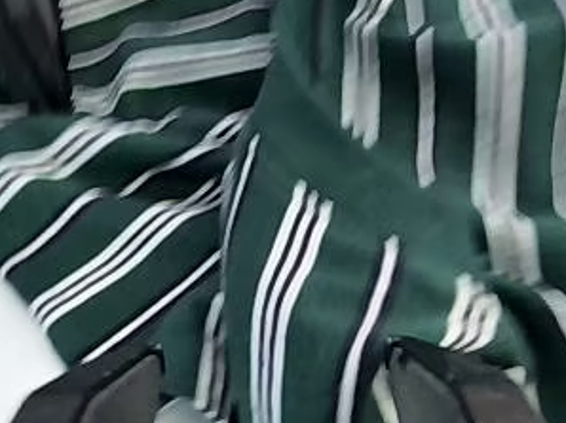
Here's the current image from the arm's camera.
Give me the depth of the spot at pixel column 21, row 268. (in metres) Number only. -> 0.166
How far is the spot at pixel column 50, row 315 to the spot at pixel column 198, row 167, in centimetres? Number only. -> 6.1
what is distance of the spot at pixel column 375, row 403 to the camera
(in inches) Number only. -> 4.1
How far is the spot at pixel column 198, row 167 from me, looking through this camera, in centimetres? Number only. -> 18.0
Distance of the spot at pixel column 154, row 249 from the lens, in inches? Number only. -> 6.5
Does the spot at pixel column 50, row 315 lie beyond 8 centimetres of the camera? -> yes
